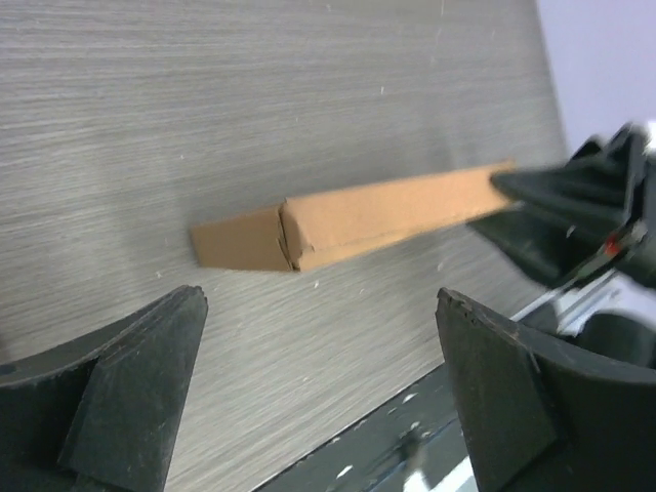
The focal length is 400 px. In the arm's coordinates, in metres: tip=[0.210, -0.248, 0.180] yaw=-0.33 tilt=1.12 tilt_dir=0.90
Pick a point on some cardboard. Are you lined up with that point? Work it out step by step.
Cardboard: pixel (305, 233)
Going straight down, the gripper lands at: (186, 300)
Offset right in the picture ≈ 0.008 m
Offset up in the picture ≈ 0.028 m
Picture right, in the arm's axes = (cos(yaw), sin(yaw)) = (cos(-0.33), sin(-0.33)) = (0.946, -0.324)
Picture up, in the arm's axes = (-sin(yaw), cos(yaw)) = (0.324, 0.946)
Move = offset right * picture right + offset up * picture up = 0.008 * (0.946, -0.324) + 0.028 * (0.324, 0.946) = (0.017, 0.024) m
New position = tip + move = (0.210, -0.248) + (0.017, 0.024) = (0.227, -0.224) m
Length of the move = sqrt(0.017^2 + 0.024^2) = 0.029 m
Lined up (within 0.02 m)? 0.029 >= 0.02, so no
